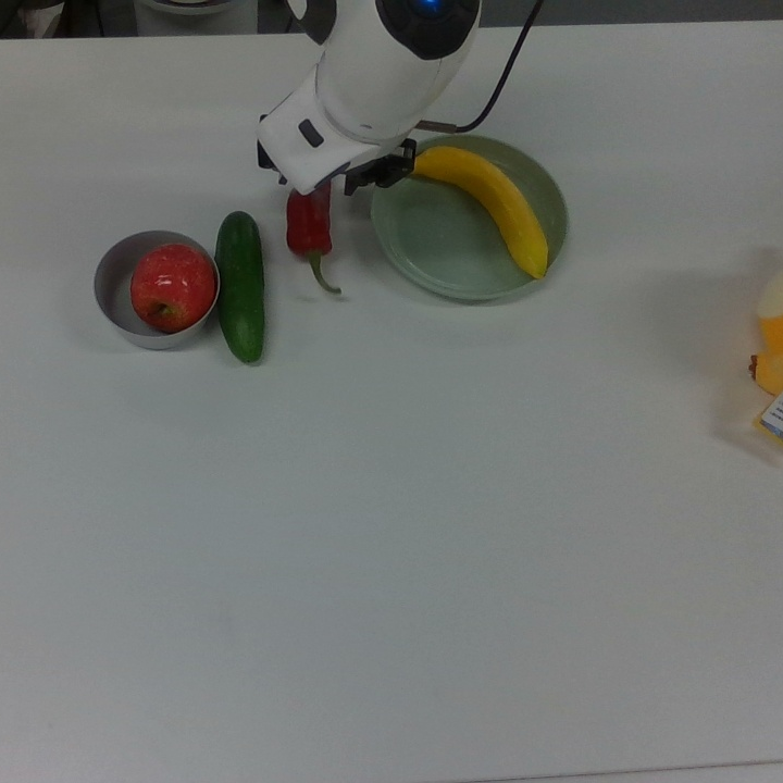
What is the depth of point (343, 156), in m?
0.72
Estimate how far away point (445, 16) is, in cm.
59.4
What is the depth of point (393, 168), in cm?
85.8
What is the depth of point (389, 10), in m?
0.59
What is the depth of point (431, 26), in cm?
59.3
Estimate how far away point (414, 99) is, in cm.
65.0
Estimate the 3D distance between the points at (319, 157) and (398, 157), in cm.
14.7
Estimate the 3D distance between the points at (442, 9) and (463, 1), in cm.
1.5
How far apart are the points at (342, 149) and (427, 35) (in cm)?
14.1
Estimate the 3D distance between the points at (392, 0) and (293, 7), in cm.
10.7
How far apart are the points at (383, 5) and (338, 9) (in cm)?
5.3
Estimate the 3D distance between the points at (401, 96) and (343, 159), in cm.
9.0
